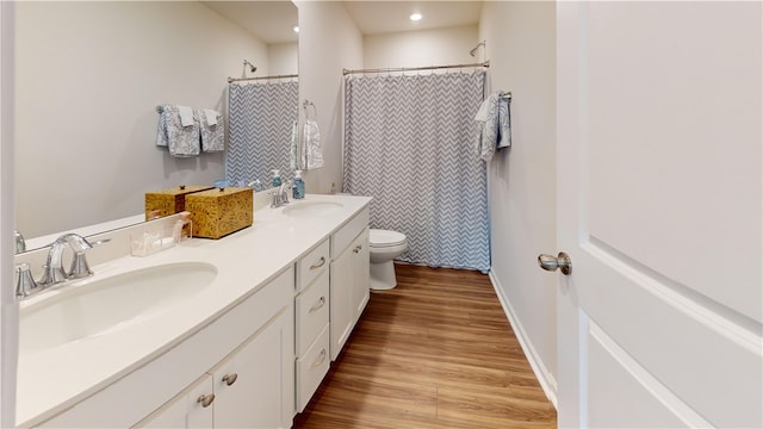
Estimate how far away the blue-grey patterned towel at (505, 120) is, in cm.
228.7
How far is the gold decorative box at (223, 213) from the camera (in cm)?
130.0
